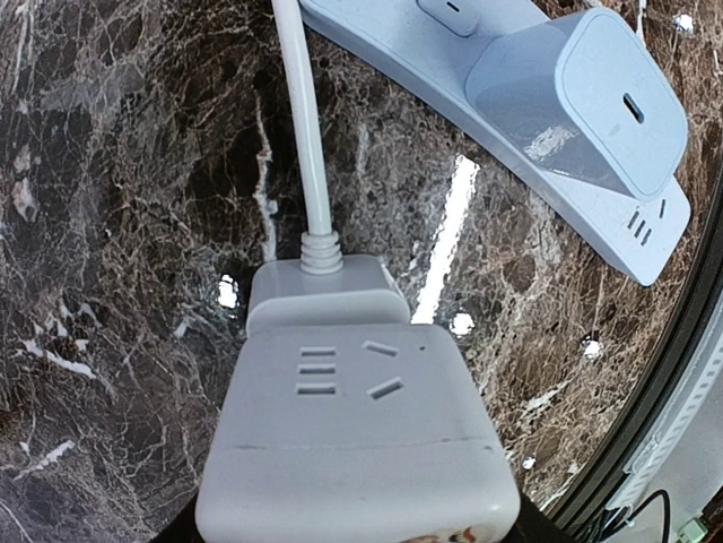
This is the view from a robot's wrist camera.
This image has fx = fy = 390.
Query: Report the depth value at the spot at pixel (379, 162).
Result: 12.6 cm
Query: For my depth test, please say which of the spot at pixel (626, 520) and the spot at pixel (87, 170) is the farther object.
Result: the spot at pixel (626, 520)
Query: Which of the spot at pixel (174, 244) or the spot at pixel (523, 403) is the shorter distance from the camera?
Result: the spot at pixel (174, 244)
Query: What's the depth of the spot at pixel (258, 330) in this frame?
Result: 10.6 cm
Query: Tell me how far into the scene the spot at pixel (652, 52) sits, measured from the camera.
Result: 12.1 cm
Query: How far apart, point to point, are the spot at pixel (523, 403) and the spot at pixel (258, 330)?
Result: 14.5 cm
